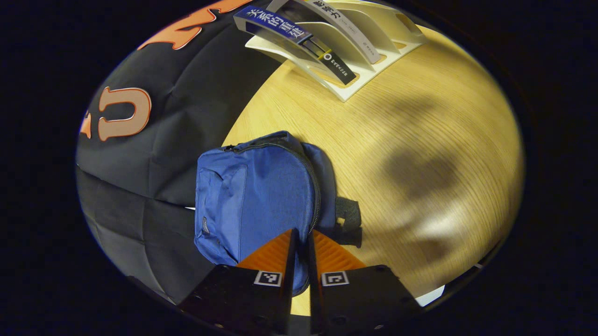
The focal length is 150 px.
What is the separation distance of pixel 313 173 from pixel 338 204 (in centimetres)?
6.1

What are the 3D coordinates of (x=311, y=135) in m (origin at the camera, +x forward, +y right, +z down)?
(0.264, 0.022, -0.074)

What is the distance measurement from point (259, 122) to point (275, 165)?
293 millimetres

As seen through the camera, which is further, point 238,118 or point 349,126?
point 238,118

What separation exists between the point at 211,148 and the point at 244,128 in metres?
0.310

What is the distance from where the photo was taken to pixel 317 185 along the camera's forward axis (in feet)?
0.494

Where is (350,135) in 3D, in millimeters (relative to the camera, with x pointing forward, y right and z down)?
(210, 77, -61)

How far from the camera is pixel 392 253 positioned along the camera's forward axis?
133 millimetres

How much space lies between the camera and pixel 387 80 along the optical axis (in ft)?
0.566

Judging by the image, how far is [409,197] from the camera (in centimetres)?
13.8

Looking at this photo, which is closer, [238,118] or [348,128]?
[348,128]

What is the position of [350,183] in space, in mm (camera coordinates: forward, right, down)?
(196, 70, 19)

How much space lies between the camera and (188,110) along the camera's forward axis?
16.93 inches

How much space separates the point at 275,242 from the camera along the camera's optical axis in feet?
0.359

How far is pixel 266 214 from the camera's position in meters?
0.175

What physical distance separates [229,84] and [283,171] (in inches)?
21.09

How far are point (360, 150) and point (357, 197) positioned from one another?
0.245 ft

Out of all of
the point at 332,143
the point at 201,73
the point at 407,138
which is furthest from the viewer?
the point at 201,73

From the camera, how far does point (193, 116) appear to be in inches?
18.43

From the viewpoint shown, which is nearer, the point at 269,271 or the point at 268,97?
the point at 269,271

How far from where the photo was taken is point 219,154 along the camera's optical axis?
311 millimetres

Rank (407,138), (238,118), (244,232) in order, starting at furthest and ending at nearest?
(238,118) → (244,232) → (407,138)

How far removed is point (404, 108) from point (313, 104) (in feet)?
0.596
